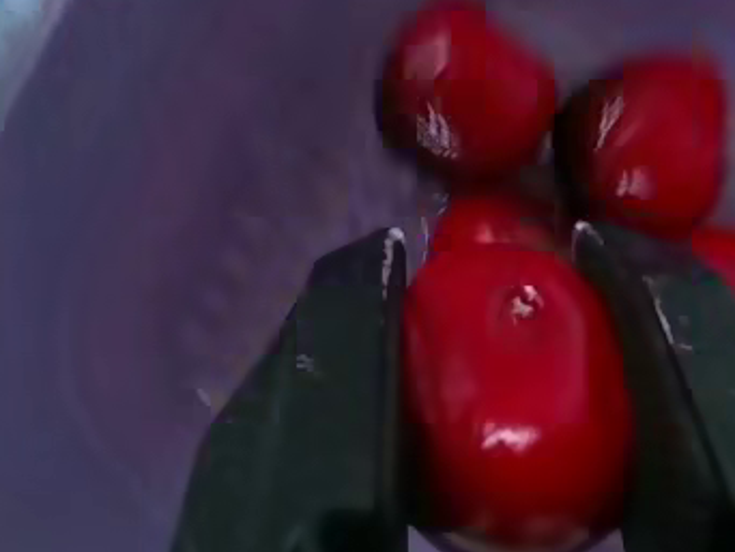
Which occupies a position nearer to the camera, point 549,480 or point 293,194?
point 549,480

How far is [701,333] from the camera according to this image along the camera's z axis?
67 millimetres

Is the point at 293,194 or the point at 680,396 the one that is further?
the point at 293,194

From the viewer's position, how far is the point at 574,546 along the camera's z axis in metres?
0.07

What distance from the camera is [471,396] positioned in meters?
0.07

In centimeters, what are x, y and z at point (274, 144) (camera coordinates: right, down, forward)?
(-1.7, -2.4, 15.2)

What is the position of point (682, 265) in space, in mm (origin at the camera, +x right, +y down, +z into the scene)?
(29, -1, 75)

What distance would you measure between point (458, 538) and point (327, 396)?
0.02 meters

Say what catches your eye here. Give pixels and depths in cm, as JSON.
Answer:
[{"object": "others", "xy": [460, 86], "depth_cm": 13.6}, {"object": "single cherry", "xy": [514, 396], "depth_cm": 7.2}]

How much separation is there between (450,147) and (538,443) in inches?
3.07

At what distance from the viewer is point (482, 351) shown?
74 mm

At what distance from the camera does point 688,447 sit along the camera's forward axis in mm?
60

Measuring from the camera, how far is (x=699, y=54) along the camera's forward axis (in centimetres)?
15.3

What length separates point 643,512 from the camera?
0.234 ft

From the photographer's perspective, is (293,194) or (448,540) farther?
(293,194)

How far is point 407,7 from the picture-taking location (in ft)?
0.50

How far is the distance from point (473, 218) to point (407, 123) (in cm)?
2.0

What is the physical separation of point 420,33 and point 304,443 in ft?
0.30
